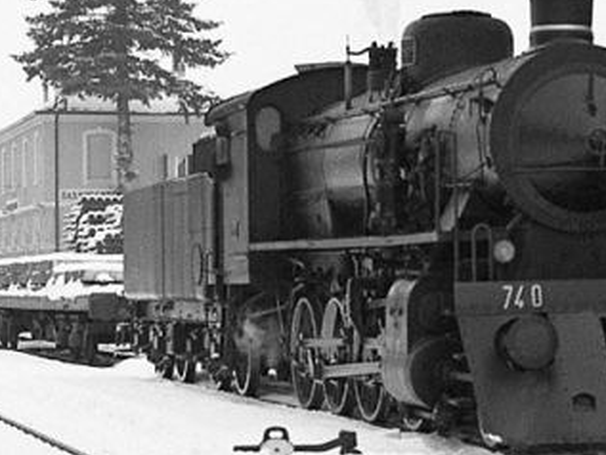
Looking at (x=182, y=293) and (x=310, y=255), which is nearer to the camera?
(x=310, y=255)

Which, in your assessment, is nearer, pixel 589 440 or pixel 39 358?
pixel 589 440

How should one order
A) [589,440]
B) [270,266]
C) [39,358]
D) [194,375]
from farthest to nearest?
[39,358], [194,375], [270,266], [589,440]

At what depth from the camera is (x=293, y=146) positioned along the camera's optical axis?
628 inches

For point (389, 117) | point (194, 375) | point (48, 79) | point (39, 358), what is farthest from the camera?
point (48, 79)

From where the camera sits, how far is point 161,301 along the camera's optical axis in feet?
66.2

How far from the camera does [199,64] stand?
46.7m

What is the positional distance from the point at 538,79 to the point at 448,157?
1122mm

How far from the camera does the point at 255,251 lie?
15870 millimetres

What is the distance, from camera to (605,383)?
35.5 ft

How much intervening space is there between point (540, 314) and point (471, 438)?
1799mm

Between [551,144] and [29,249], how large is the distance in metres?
60.0

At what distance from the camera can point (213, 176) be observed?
1706 centimetres

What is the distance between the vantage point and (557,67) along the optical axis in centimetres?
1146

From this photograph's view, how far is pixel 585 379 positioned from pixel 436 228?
66.4 inches

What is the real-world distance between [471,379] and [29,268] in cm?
2255

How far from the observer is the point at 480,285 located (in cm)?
1073

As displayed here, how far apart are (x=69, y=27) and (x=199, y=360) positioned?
27448 mm

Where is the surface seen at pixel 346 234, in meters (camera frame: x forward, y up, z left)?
(14.52, -0.06, -0.42)

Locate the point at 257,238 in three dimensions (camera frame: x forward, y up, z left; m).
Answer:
(15.81, -0.11, 0.48)

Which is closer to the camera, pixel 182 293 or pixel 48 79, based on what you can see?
pixel 182 293

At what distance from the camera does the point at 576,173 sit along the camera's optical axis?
11.6 metres

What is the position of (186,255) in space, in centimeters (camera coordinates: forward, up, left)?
(1859, -34, 143)
